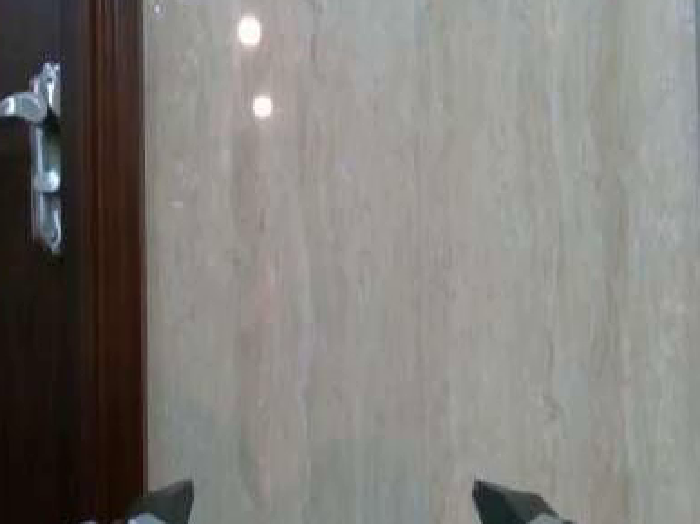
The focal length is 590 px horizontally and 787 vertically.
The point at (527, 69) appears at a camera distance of 55cm.
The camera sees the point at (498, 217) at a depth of 54cm.
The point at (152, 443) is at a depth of 49cm.
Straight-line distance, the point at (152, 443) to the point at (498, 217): 34cm.
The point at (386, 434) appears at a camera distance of 51cm.
